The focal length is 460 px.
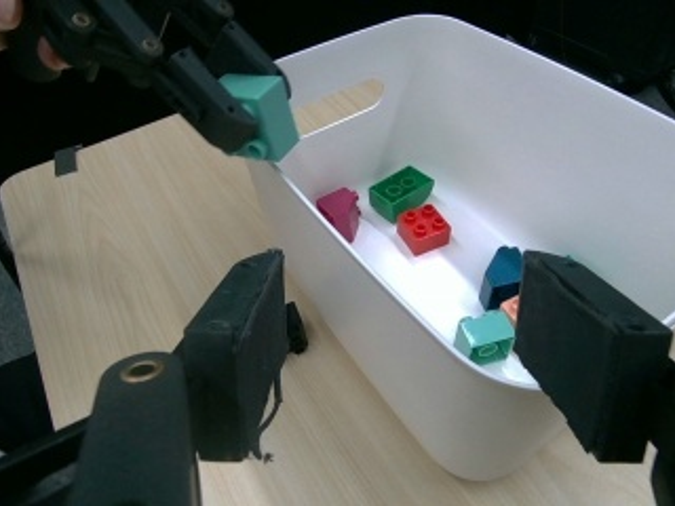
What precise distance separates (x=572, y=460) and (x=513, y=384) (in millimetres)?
163

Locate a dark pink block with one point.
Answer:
[340,211]

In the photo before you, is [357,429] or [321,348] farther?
[321,348]

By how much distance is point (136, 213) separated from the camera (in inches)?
17.08

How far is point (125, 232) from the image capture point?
1.376 ft

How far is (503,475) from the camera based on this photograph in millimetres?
237

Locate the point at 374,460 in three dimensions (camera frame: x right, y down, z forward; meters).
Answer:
(0.022, 0.124, 0.272)

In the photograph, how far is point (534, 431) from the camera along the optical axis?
181mm

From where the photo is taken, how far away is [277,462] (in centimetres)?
27.7

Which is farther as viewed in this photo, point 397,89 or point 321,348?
point 397,89

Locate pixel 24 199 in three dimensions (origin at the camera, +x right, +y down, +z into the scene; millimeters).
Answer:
(-305, -53, 461)

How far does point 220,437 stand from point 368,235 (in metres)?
0.32

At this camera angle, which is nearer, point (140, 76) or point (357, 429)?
point (140, 76)

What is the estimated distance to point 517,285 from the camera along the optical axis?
30.6 cm

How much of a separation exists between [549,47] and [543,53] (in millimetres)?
36

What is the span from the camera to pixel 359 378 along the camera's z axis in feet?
1.01

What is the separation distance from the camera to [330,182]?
0.39 meters

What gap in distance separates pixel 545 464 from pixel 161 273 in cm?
31.2
